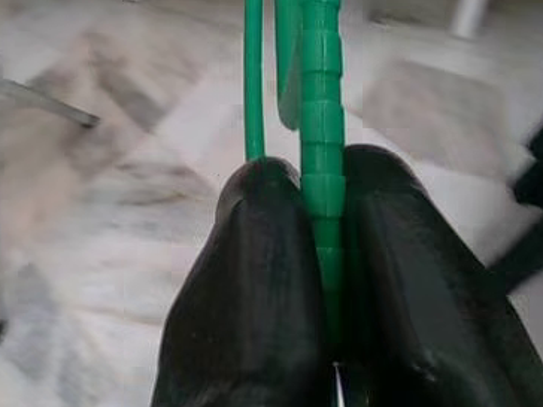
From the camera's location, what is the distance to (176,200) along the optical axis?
1.01m

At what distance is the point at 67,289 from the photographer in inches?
35.50

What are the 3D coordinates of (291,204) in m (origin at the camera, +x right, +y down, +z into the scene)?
(0.002, 0.000, 0.070)

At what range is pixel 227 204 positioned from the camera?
2.90 inches

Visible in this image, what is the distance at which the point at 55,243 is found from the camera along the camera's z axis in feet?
3.11

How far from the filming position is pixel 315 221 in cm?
7.4

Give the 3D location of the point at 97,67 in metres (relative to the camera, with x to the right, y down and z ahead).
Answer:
(-0.353, -0.276, 1.205)

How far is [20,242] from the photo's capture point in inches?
37.35

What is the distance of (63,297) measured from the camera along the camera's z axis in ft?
2.93

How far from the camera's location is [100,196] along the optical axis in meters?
1.01

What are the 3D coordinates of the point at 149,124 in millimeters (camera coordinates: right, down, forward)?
(-226, -147, 1114)

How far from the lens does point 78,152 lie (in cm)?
106.8
